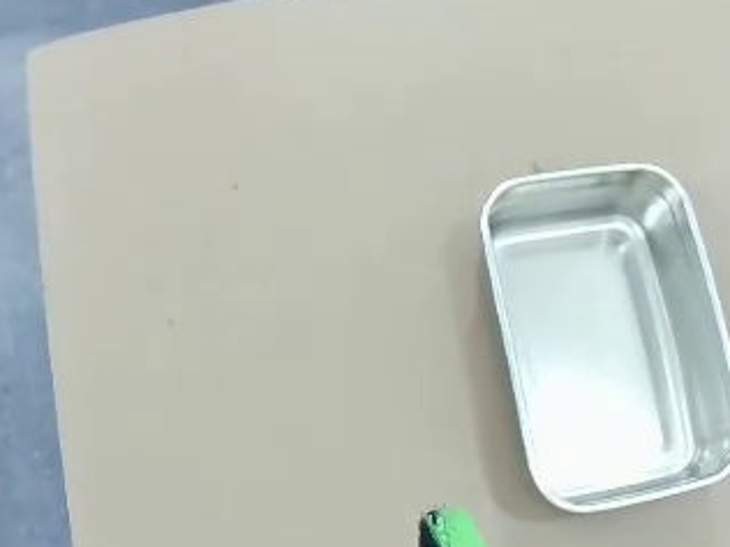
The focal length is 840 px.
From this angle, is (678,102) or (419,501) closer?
(419,501)

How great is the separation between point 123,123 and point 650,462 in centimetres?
39.8

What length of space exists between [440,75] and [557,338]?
19.1 cm

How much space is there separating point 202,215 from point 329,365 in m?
0.12

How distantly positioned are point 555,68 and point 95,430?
0.38 m

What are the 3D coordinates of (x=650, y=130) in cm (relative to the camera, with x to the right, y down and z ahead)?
(19.6, -9.7, 54.7)

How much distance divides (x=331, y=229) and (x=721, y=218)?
0.856ft

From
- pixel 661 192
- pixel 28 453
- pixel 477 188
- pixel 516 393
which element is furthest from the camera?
pixel 28 453

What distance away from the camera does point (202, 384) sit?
0.48 m

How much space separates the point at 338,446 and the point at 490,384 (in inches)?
3.81

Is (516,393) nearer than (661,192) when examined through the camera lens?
Yes

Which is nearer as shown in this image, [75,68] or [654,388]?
[654,388]

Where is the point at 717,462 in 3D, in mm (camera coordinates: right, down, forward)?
(206, 105, 448)

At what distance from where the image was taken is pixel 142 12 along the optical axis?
1.57 meters

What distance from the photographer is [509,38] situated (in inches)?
22.25

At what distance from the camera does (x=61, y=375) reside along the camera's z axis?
0.48 metres

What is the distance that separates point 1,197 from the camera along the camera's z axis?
1.48 meters

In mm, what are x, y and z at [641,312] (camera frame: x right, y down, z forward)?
(173, 23, 504)

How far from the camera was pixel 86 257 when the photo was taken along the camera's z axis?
19.82 inches

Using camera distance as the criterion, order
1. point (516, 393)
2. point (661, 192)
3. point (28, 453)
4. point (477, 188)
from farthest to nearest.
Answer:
point (28, 453), point (477, 188), point (661, 192), point (516, 393)

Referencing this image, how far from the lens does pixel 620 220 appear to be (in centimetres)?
51.8

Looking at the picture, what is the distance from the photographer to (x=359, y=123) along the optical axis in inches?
21.23

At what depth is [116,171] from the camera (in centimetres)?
52.2
